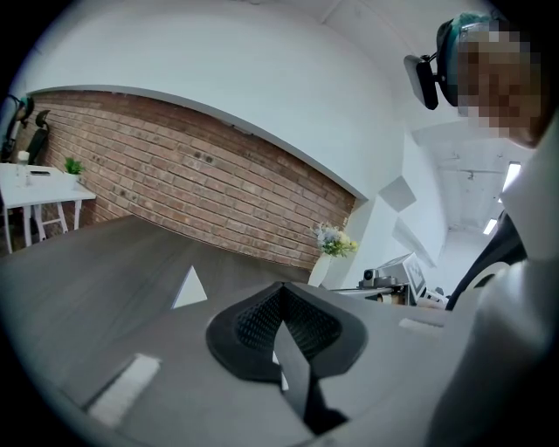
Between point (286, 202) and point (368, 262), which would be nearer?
point (286, 202)

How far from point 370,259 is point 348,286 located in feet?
0.907

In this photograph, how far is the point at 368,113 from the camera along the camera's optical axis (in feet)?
2.474

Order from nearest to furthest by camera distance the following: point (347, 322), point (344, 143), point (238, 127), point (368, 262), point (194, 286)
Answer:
point (347, 322), point (194, 286), point (238, 127), point (344, 143), point (368, 262)

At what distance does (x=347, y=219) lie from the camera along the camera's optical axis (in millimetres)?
1006

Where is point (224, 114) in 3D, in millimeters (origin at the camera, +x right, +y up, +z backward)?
(-287, 529, -514)

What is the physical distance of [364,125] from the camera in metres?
0.757

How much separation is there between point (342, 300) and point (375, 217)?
1.015 metres

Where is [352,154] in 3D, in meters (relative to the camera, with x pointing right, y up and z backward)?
(0.462, 0.440, -0.754)

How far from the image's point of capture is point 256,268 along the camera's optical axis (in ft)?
2.170

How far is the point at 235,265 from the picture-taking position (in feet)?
1.957

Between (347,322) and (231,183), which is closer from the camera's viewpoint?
(347,322)

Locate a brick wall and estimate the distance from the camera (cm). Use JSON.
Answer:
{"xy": [202, 189], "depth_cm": 63.5}

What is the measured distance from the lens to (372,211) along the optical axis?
830 mm

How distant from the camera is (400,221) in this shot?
1086 mm

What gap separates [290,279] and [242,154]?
74.3cm

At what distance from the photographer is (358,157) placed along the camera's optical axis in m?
0.774

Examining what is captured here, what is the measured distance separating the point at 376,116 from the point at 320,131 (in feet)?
2.273

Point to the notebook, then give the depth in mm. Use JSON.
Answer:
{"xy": [189, 289], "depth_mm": 200}
